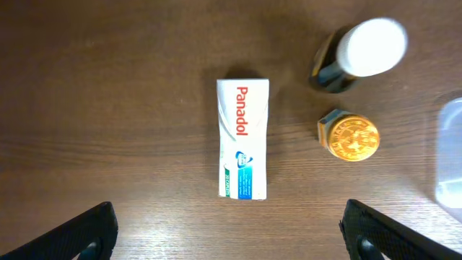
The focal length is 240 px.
A stop to keep the shiny embossed gold lid from being dragged toward the gripper should go on which side of the shiny embossed gold lid, right or left, in the camera's view?
Answer: left
Which side of the shiny embossed gold lid would you tap to send it toward the middle of the picture, left or right?
Answer: right
